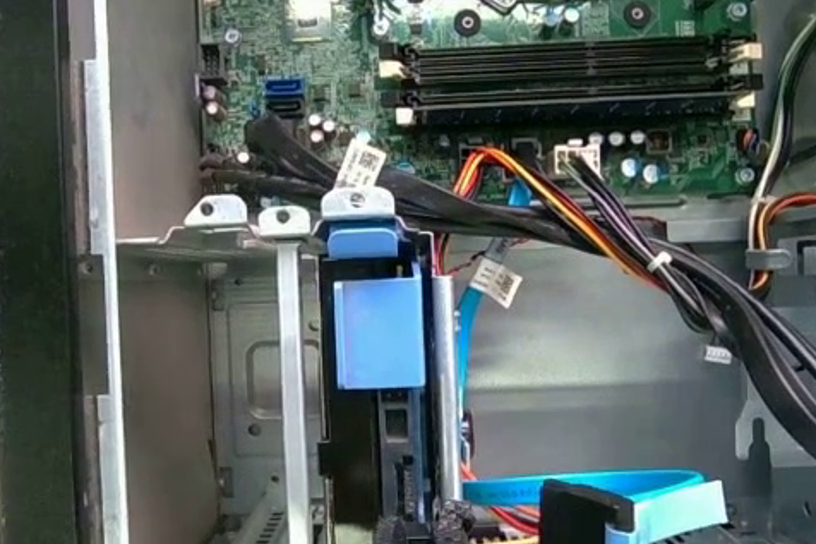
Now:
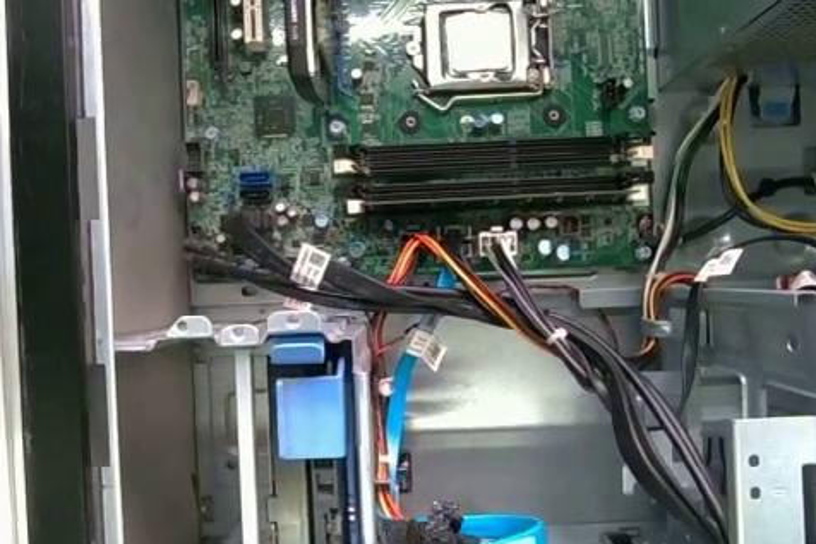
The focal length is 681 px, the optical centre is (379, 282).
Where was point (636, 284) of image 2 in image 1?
[733, 214]
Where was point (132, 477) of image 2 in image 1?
[137, 428]
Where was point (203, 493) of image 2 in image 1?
[220, 463]
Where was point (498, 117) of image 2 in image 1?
[572, 15]
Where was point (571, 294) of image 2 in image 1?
[656, 226]
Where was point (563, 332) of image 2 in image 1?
[666, 256]
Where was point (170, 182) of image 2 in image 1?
[183, 88]
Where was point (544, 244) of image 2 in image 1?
[628, 164]
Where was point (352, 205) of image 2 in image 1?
[401, 114]
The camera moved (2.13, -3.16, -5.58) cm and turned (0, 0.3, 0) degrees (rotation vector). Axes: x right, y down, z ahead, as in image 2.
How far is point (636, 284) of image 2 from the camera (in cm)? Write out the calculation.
Same point in image 1: (733, 214)
Lens distortion: small
With the camera's turn undone = (733, 214) rotated by (0, -0.3, 0) degrees = (728, 214)
Parallax in x = 728 - 636 = 92 px
Pixels from centre = 728 - 379 = 349 px
Depth = (focal length × move right - pixels from centre × move ahead) / parallax = (681 × 2.13 - 349 × (-5.58)) / 92 = (1450.53 - (-1947.42)) / 92 = 3397.95 / 92 = 36.9 cm
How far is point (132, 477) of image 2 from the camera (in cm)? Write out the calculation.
Same point in image 1: (137, 428)
Lens distortion: small
With the camera's turn undone = (137, 428) rotated by (0, -0.3, 0) degrees = (133, 428)
Parallax in y = 428 - 477 = -49 px
Pixels from centre = 428 - 282 = 146 px
Depth = (focal length × move down - pixels from centre × move ahead) / parallax = (681 × (-3.16) - 146 × (-5.58)) / (-49) = (-2151.96 - (-814.68)) / (-49) = -1337.28 / (-49) = 27.3 cm
